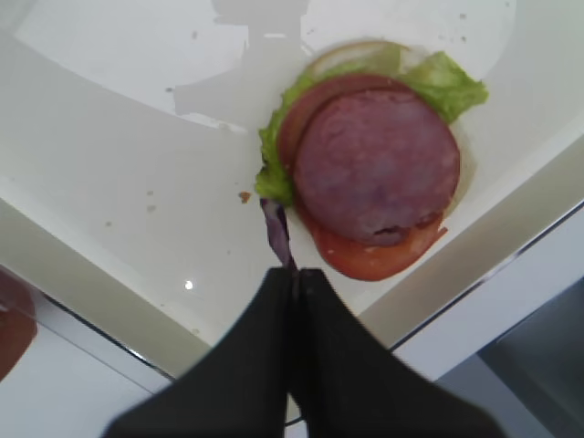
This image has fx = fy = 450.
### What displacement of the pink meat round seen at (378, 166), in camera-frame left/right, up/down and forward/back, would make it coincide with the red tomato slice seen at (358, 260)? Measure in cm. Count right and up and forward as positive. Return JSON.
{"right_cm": -0.4, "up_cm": -3.9, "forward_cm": 2.7}

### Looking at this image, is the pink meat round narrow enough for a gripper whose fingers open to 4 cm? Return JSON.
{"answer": false}

